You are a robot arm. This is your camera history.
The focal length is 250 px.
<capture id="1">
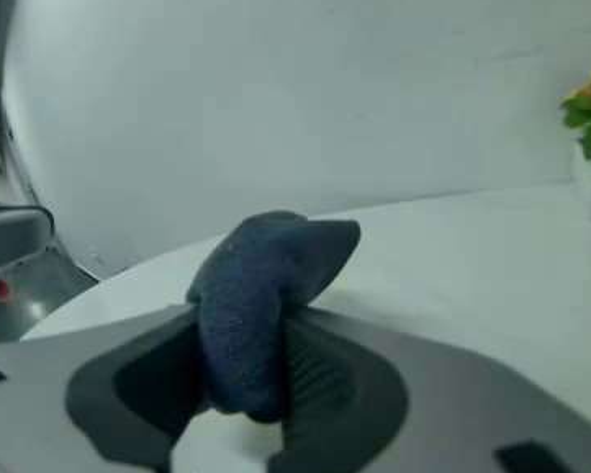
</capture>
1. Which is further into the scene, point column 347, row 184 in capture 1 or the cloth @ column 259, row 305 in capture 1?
point column 347, row 184 in capture 1
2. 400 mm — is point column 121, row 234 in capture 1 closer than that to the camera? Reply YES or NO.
NO
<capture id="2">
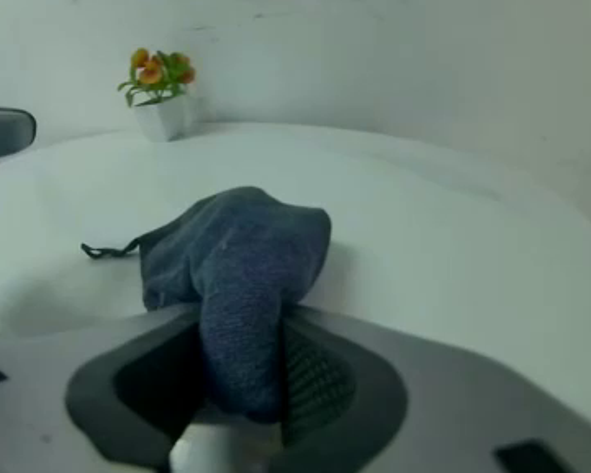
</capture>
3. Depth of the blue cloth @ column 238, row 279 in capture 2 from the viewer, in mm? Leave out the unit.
95
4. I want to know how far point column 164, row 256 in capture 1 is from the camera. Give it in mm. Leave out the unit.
394
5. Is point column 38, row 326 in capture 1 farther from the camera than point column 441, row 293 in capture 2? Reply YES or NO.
YES
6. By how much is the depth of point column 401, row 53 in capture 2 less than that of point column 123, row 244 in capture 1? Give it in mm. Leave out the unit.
634
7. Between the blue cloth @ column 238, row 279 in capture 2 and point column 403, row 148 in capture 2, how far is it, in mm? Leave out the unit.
291
